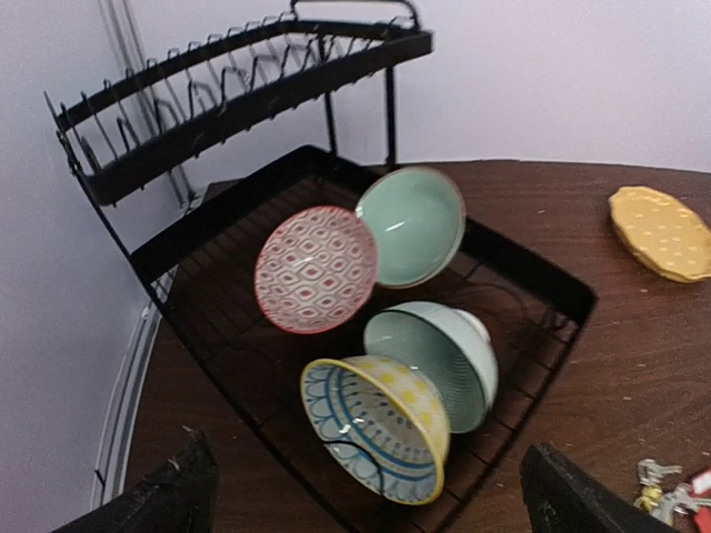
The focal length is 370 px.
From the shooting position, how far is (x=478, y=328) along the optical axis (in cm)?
26.7

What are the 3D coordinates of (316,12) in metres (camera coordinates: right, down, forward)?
(-0.064, -0.338, 0.392)

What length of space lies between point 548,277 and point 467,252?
0.310 ft

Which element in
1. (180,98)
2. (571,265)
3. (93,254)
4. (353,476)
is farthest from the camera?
(180,98)

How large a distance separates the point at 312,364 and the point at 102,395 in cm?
29.2

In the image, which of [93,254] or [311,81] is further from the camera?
[93,254]

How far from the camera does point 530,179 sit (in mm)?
529

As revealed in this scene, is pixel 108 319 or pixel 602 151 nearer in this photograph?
pixel 108 319

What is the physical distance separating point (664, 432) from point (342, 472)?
311 mm

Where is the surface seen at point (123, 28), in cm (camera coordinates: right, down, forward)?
(-32.3, -33.2, 34.8)

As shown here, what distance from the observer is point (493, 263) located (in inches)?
14.75

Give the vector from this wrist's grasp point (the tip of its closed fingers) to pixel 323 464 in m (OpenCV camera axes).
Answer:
(-0.035, 0.099, 0.182)

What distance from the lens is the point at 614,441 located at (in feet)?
0.881

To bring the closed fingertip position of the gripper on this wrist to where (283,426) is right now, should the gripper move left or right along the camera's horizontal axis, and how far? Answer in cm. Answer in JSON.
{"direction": "left", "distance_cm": 7.2}

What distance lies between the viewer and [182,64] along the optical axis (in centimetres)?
29.2

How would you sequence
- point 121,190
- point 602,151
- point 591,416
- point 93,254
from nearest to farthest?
point 121,190 → point 591,416 → point 93,254 → point 602,151

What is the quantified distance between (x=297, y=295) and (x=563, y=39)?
510 mm

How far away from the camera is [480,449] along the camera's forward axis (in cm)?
28.2

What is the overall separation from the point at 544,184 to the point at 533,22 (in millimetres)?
246

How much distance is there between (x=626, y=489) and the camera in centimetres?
23.8

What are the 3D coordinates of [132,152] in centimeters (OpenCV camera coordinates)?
(-10.7, -5.7, 14.2)

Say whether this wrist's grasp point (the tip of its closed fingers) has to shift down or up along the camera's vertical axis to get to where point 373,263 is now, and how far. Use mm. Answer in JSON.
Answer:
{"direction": "up", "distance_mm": 64}

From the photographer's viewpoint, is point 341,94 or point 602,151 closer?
point 341,94

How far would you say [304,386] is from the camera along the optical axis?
0.257 metres

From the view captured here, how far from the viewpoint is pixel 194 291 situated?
1.317 ft

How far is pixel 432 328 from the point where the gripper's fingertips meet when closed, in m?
0.163

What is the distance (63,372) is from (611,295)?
60.5 centimetres
